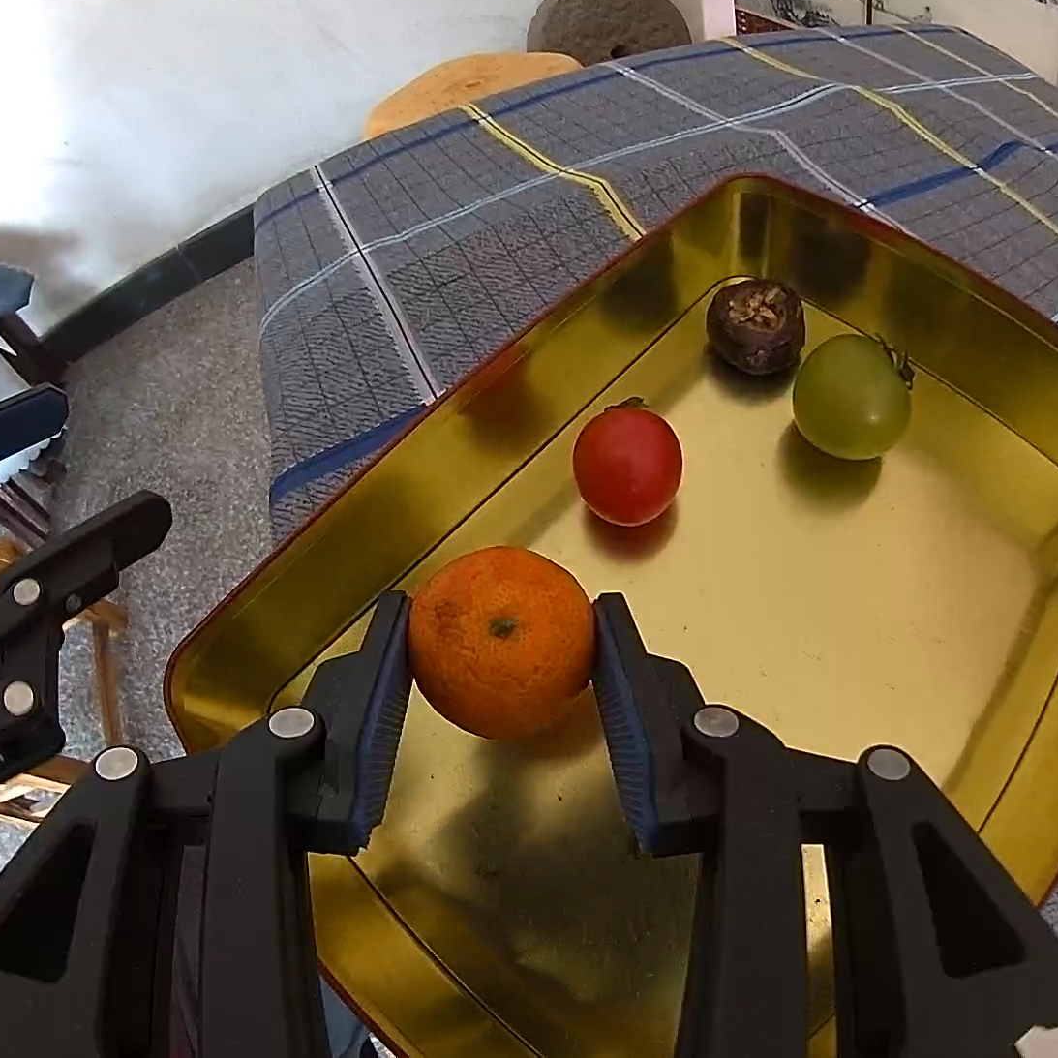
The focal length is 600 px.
Vertical direction of the green fruit at (853,396) from the tin at (988,604) in the frame: up
from the camera's view, the tin at (988,604) is, relative to the red fruit at (627,464), on the right.
To place the green fruit at (853,396) at the red fruit at (627,464), the robot would have to move it horizontally to the left in the image.
